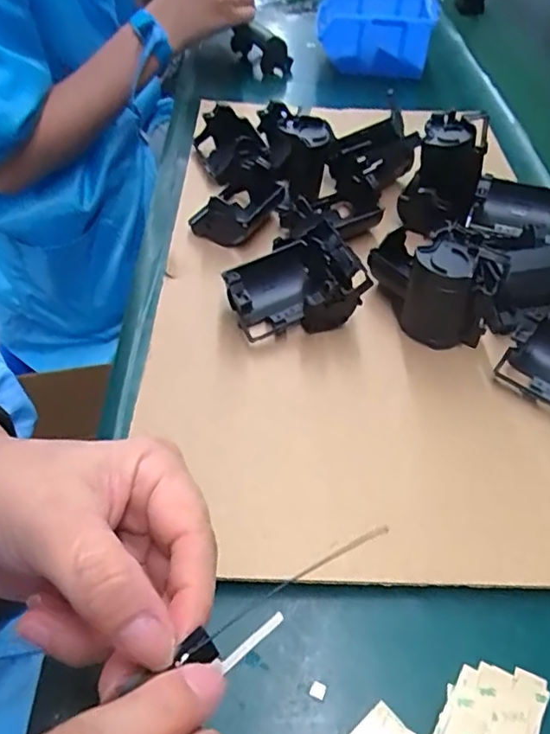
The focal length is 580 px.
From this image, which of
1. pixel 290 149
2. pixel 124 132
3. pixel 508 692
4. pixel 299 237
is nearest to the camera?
pixel 508 692

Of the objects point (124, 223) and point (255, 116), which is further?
point (124, 223)

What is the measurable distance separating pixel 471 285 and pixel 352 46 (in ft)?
1.610

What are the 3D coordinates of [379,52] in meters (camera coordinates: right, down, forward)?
(0.124, -0.374, 0.684)

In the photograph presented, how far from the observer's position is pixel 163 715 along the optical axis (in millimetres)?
138

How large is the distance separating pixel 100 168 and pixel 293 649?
2.042ft

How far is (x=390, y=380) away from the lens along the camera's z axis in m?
0.363

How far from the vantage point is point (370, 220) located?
1.499 ft

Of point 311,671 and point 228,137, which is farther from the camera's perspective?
point 228,137

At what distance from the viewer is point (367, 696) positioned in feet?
0.801

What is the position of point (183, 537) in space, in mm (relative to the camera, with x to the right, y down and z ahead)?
(-29, 55, 186)

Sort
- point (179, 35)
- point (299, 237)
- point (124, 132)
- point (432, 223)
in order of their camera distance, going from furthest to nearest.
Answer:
point (124, 132)
point (179, 35)
point (432, 223)
point (299, 237)

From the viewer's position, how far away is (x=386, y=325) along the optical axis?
39.5 cm

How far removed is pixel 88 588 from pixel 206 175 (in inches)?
16.68

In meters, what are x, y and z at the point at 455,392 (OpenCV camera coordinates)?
(0.112, 0.016, 0.357)

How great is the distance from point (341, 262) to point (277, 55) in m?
0.421

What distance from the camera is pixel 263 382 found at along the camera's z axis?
1.163 ft

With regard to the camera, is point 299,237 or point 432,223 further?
point 432,223

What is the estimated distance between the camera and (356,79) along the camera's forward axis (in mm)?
714

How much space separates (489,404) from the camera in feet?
1.153

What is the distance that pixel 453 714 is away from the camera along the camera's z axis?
0.767 feet

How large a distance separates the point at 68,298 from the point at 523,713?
2.348ft

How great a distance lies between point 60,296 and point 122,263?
99 millimetres
